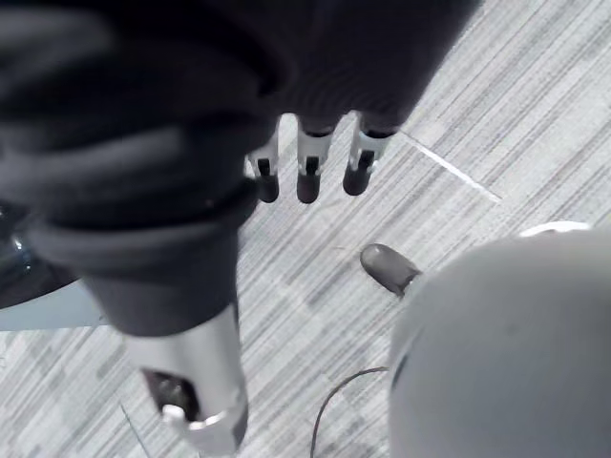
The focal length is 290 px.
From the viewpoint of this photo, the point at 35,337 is 890 millimeters away.
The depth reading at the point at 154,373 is 56 millimeters.
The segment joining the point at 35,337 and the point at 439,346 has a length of 1168 millimeters.
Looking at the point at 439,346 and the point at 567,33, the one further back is the point at 567,33.
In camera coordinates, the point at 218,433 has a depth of 68 millimeters.
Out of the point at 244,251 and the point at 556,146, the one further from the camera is the point at 244,251.
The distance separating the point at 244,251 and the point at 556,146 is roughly 621 millimeters.
